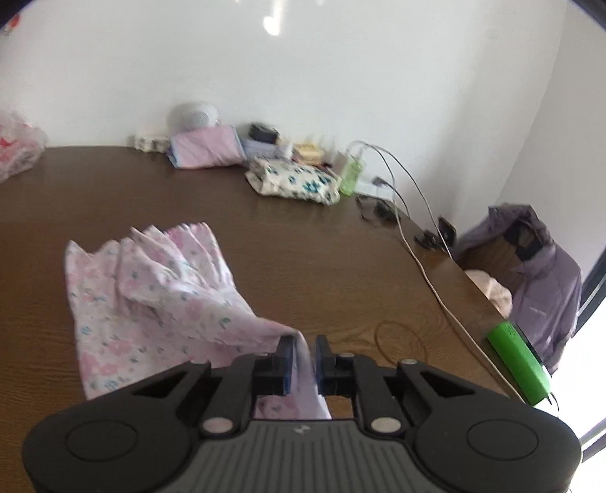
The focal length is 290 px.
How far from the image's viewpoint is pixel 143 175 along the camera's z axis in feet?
1.566

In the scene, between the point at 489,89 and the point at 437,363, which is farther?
the point at 489,89

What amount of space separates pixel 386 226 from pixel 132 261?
0.538 meters

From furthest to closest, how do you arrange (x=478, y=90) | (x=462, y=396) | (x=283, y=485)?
1. (x=478, y=90)
2. (x=462, y=396)
3. (x=283, y=485)

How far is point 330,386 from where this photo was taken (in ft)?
0.299

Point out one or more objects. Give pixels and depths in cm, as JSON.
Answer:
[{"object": "pink floral garment", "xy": [157, 299], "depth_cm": 20.4}, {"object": "green bottle", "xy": [350, 176], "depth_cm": 70.9}, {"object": "brown wooden table", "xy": [303, 242], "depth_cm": 44.7}, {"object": "floral pouch", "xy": [295, 184], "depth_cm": 55.1}, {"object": "folded pink cloth", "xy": [207, 151], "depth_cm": 57.7}, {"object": "purple jacket", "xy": [541, 280], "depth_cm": 66.9}]

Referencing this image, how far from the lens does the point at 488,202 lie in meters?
1.168

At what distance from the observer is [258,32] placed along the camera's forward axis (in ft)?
1.776

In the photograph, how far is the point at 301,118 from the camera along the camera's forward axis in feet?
2.358

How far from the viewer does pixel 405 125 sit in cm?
81.8

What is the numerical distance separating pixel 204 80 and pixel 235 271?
520mm

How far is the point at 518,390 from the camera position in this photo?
307 mm

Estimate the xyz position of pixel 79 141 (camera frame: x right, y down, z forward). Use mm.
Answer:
(-560, -283, 524)

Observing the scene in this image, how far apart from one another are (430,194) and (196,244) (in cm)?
97.6

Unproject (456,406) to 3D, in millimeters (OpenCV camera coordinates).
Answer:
(41, 42, 59)

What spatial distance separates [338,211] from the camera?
0.604 m

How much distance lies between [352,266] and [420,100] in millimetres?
674

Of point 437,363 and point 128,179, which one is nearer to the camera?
point 437,363
